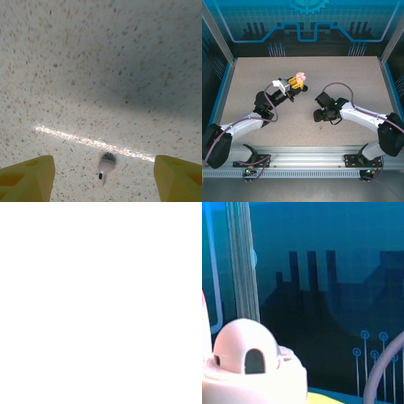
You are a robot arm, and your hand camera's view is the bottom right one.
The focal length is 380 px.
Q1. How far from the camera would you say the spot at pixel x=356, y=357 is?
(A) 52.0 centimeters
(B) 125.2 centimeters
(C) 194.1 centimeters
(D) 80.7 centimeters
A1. (D)

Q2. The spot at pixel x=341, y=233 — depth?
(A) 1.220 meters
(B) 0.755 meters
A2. (B)

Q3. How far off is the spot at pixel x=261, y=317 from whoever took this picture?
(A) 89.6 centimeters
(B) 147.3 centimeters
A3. (A)

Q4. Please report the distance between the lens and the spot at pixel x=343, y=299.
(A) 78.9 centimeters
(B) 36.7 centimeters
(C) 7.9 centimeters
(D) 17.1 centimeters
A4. (A)

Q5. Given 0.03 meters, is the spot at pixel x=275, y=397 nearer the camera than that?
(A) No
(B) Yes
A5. (A)

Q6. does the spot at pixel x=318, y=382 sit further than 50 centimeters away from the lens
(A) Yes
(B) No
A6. (A)

